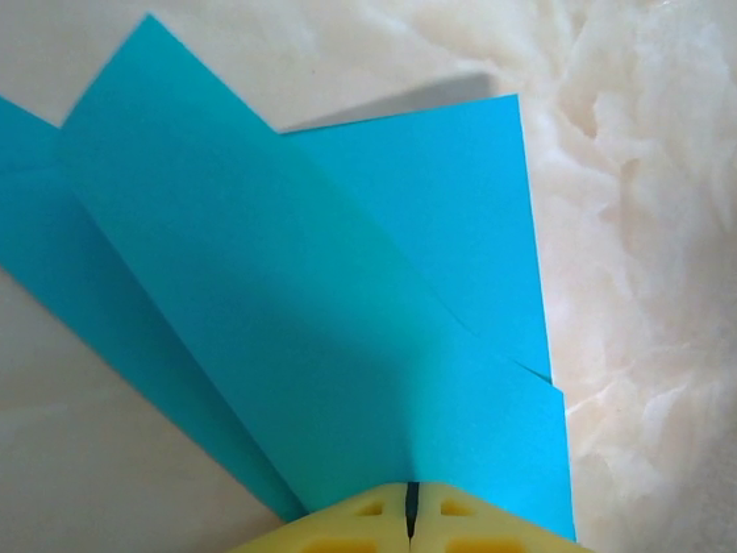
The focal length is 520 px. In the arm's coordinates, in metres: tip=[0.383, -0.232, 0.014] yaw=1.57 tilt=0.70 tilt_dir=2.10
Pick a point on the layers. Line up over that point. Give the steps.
Layers: at (324, 303)
Going straight down, the gripper lands at: (405, 506)
Offset right in the picture: about -0.017 m
Offset up in the picture: about 0.038 m
Picture right, in the arm's axes = (cos(yaw), sin(yaw)) = (cos(1.57), sin(1.57)) = (0.001, 1.000)
Picture up, in the arm's axes = (-sin(yaw), cos(yaw)) = (-1.000, 0.001)
Move = offset right * picture right + offset up * picture up = -0.017 * (0.001, 1.000) + 0.038 * (-1.000, 0.001) = (-0.038, -0.017) m
New position = tip + move = (0.383, -0.232) + (-0.038, -0.017) = (0.345, -0.249) m
Length of the move = sqrt((-0.038)^2 + (-0.017)^2) = 0.042 m
Already lined up (within 0.02 m)? 0.042 >= 0.02, so no
